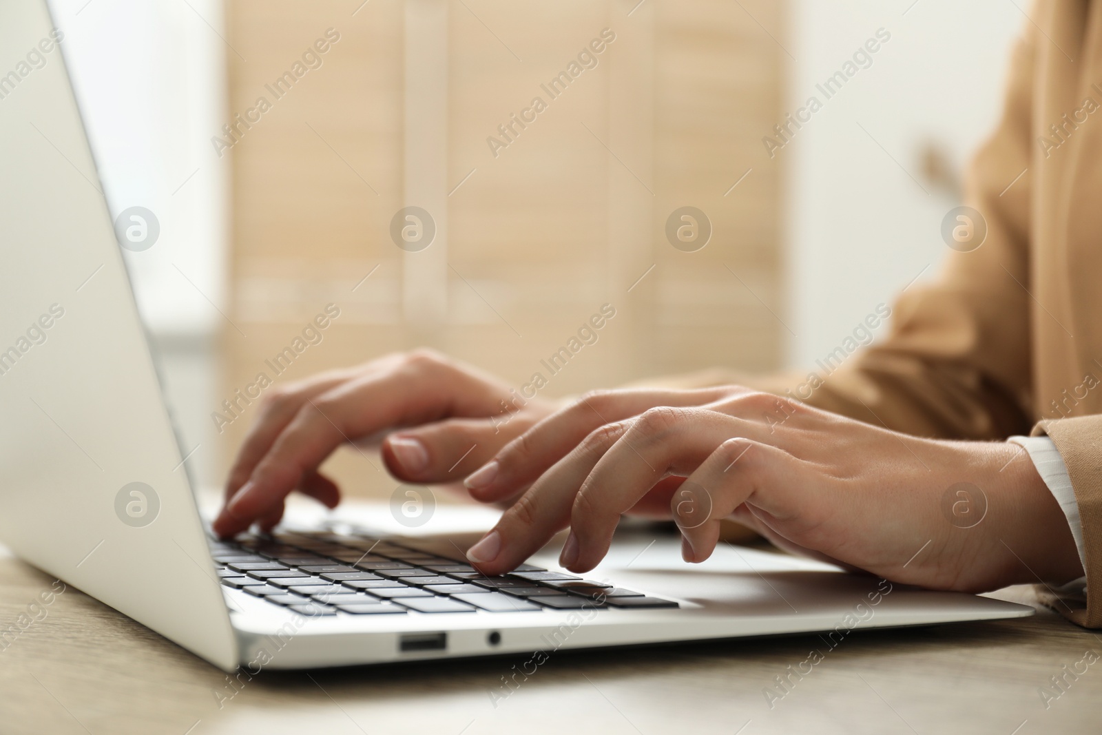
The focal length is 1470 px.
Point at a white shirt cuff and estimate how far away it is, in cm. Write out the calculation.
Location: (1057, 486)
Edges: (1036, 437), (1085, 583)
Span in the image = √((1085 - 1036)² + (583 - 437)²) = 154 px
Physical span ≈ 4.9 cm
Depth = focal length · physical span / span in the image = 1470 · 4.9 / 154 = 46.8 cm
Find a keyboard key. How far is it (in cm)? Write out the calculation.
Location: (497, 603)
Edges: (452, 596), (543, 608)
Span in the image = √((543 - 452)² + (608 - 596)²) = 92 px
Physical span ≈ 2.4 cm
Depth = focal length · physical span / span in the image = 1470 · 2.4 / 92 = 38.3 cm
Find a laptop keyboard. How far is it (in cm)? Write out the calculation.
Location: (399, 581)
Edges: (214, 561), (677, 604)
Span in the image = √((677 - 214)² + (604 - 561)²) = 465 px
Physical span ≈ 13.6 cm
Depth = focal length · physical span / span in the image = 1470 · 13.6 / 465 = 43.0 cm
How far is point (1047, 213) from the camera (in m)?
0.682
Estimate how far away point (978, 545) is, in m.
0.454
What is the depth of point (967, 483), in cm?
46.4
